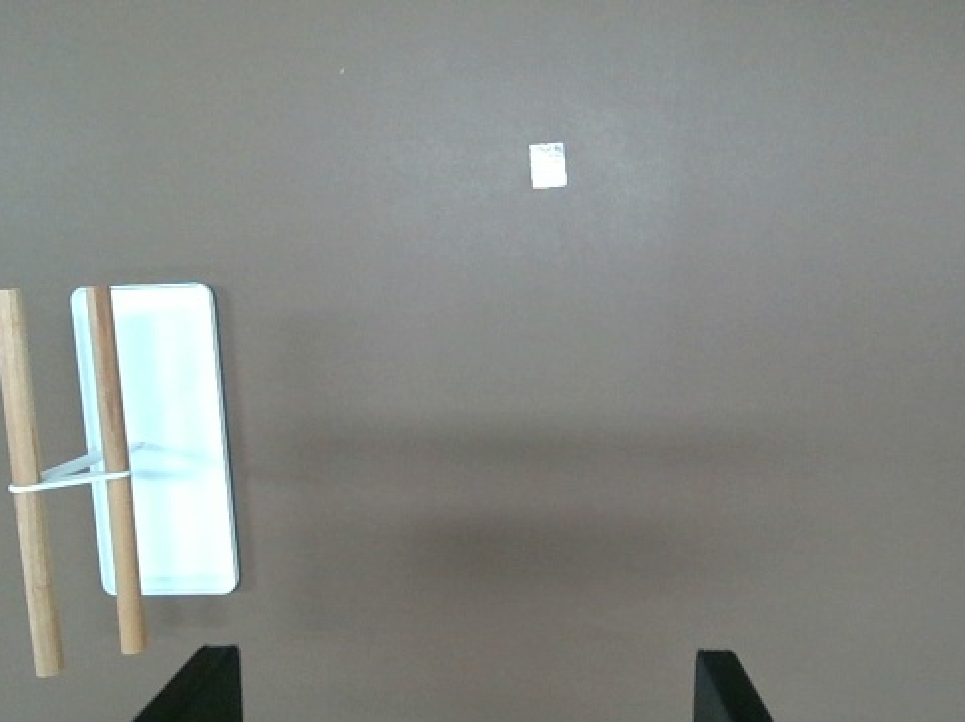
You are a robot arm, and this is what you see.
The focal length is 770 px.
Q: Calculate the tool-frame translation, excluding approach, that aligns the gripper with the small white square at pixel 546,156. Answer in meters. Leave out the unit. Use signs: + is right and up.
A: (0.029, 0.184)
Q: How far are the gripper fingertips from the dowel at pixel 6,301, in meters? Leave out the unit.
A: 0.417
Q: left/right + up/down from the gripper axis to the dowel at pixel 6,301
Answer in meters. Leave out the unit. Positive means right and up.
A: (-0.289, 0.080)
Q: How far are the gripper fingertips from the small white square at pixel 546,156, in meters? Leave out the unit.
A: 0.447
